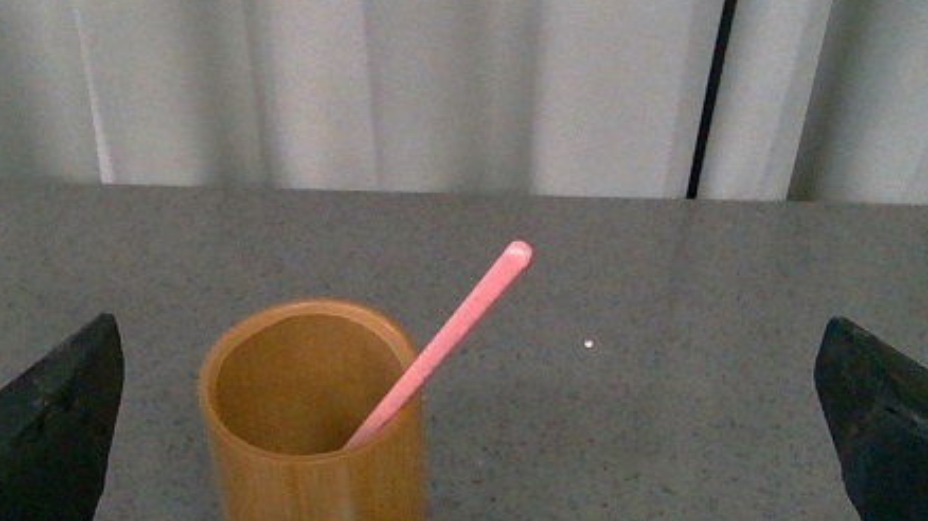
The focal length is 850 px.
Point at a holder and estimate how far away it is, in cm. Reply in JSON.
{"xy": [316, 479], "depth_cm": 27.7}
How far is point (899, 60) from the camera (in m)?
0.584
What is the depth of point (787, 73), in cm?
58.5
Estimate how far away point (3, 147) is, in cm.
69.5
